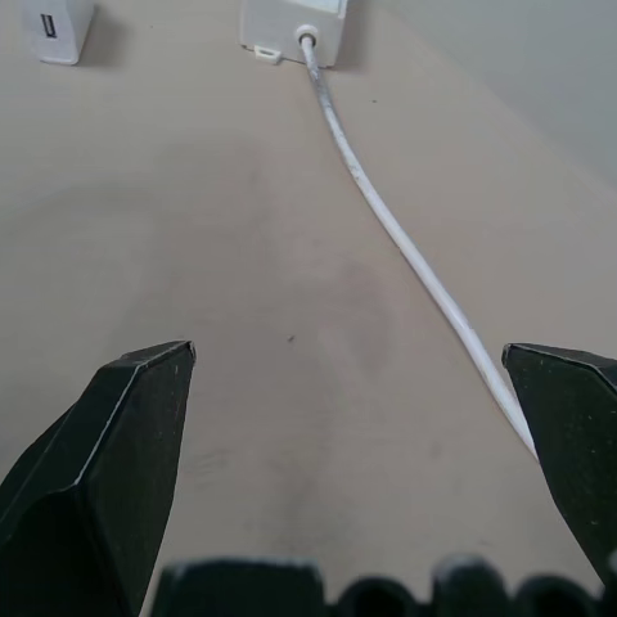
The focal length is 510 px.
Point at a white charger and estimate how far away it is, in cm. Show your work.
Location: (55, 25)
Edge pixels: (25, 32), (86, 32)
Apparent size = 86 - 25 = 61 px
Actual size ≈ 2.8 cm
Depth = focal length · actual size / apparent size = 510 · 2.8 / 61 = 23.4 cm
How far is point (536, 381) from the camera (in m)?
0.09
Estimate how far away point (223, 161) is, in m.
0.23
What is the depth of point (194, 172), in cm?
22.2
